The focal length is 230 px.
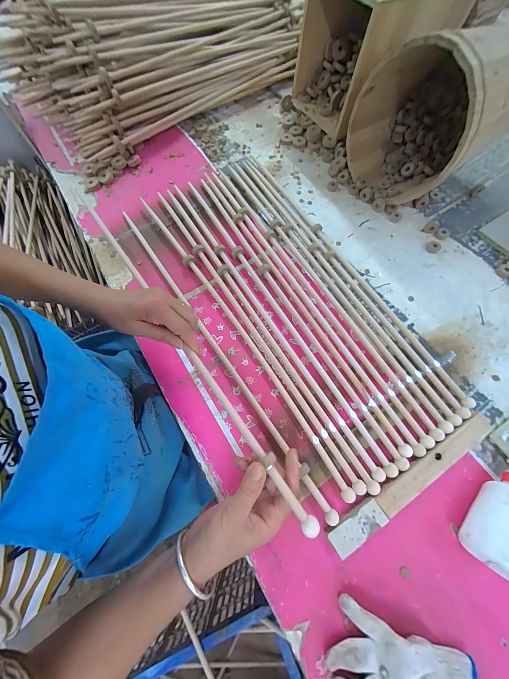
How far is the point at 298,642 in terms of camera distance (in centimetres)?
27.3

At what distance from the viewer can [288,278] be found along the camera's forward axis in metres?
0.452

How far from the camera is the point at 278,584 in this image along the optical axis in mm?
296

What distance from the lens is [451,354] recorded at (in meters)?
0.393

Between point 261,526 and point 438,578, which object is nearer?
point 261,526

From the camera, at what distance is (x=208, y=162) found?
570mm

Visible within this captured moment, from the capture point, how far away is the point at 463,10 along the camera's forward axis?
434mm

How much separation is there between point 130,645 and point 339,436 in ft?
1.039

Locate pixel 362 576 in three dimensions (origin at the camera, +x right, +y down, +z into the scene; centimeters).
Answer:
(14.2, 31.1, 29.6)

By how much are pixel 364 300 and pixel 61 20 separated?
89.5 centimetres

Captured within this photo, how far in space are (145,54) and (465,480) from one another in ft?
3.496

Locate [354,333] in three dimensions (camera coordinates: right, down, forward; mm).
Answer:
(183, -11, 413)

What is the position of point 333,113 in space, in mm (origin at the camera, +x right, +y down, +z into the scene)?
(195, -560, 559)

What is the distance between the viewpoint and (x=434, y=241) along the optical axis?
0.467m

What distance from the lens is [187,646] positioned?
1.509 ft

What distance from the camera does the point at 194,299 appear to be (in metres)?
0.447

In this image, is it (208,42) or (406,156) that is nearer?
(406,156)

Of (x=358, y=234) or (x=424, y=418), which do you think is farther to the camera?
(x=358, y=234)

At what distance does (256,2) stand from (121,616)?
122.4 centimetres

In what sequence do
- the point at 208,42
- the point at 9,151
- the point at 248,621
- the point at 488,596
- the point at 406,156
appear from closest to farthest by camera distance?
the point at 488,596
the point at 248,621
the point at 406,156
the point at 208,42
the point at 9,151

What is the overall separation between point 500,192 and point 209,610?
1.191 m

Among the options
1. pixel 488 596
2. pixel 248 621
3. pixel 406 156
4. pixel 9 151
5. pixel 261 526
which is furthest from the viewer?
pixel 9 151

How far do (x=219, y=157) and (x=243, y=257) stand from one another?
333 millimetres
